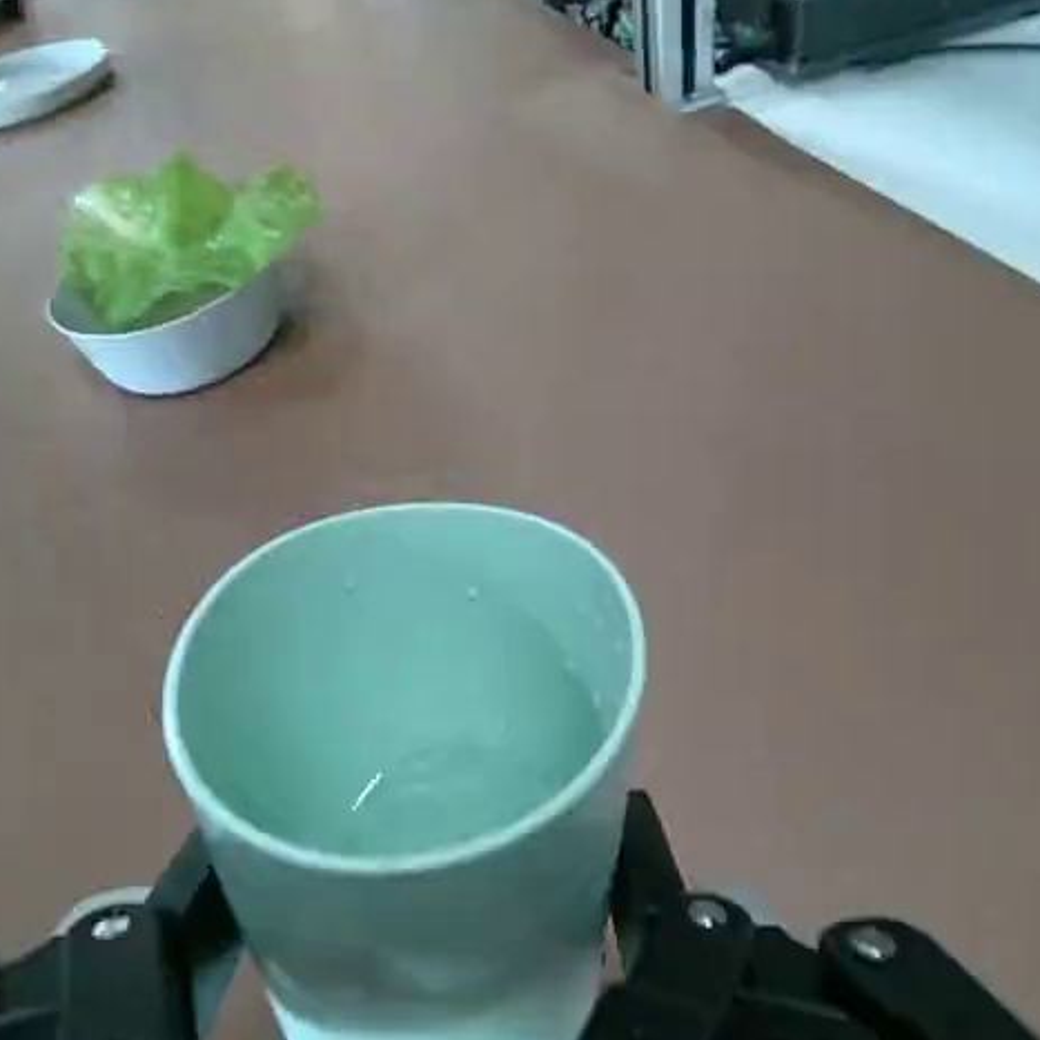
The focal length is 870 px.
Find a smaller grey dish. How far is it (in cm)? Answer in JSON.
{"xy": [177, 361], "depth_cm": 41.6}
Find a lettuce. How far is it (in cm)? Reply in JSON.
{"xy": [172, 234], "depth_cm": 44.1}
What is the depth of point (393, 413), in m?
0.399
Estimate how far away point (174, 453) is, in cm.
40.7
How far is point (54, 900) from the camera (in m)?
0.262
